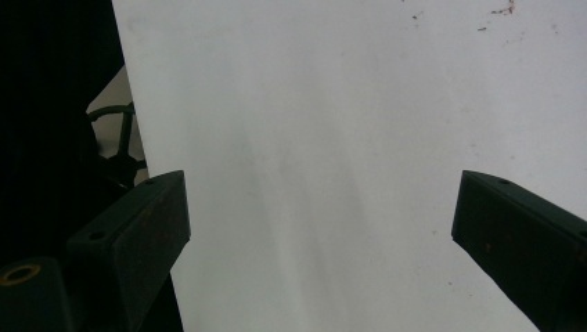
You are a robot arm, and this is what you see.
which one is more distant pixel column 56, row 82 or pixel column 359, row 260 pixel column 56, row 82
From this vantage point, how far off is pixel column 254, row 241? A rough figure will do. Write numbers in words. nineteen centimetres
If you stretched a string from pixel column 312, row 57 straight to pixel column 381, row 132, how long would it be? A rough figure will do. Write numbers in words. six centimetres
Find the depth of pixel column 482, row 288. A rough figure will do. Write numbers in words. eighteen centimetres
Pixel column 381, row 132 is how far from the camera? A rough figure will do. Write numbers in words. nineteen centimetres
What distance separates pixel column 312, row 57 from the camera? A rough figure will do. Write numbers in words. nineteen centimetres
